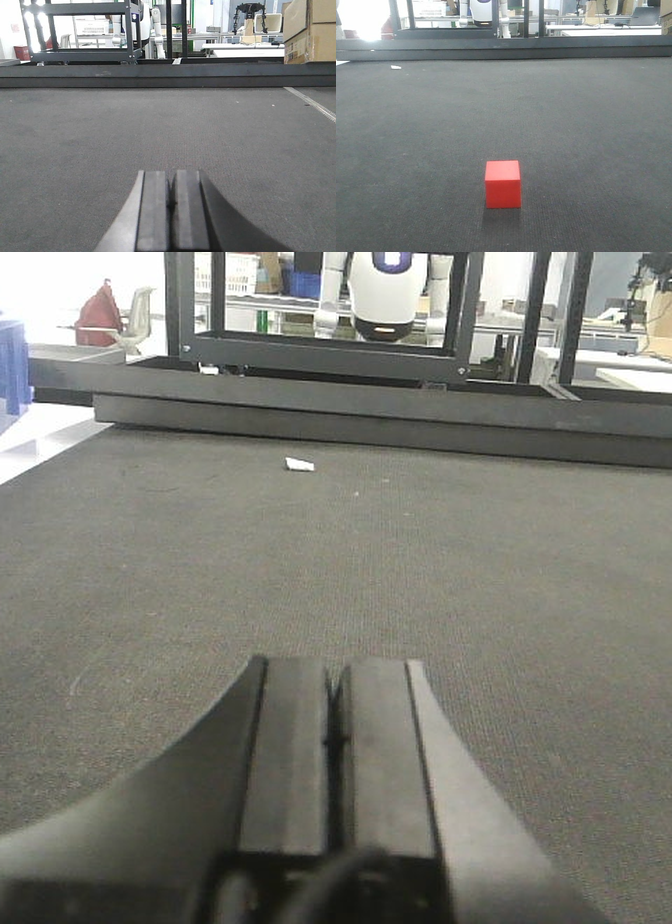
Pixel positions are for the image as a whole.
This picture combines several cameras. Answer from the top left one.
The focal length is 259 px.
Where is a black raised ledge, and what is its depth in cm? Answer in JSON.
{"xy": [168, 81], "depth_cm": 89.9}
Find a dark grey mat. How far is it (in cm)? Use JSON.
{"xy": [78, 137], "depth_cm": 54.0}
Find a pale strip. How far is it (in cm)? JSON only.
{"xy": [315, 104], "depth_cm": 70.0}
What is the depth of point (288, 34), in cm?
97.2
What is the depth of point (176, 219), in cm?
8.4
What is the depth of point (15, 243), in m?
0.280
